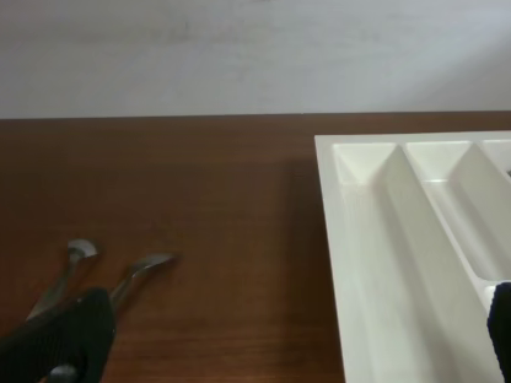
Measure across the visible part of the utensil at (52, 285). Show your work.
True span ≈ 8.0 cm
Edges: (27, 318), (88, 241)
Span in pixels = sqrt((88 - 27)^2 + (318 - 241)^2) = 98 px
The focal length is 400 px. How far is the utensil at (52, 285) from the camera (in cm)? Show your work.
Distance = focal length * true span / span in pixels = 400 * 8.0 / 98 = 32.7 cm
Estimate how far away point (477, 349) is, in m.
0.246
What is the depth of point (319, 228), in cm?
38.3
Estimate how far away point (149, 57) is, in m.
0.574
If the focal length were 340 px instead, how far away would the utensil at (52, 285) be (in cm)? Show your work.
Distance = focal length * true span / span in pixels = 340 * 8.0 / 98 = 27.8 cm
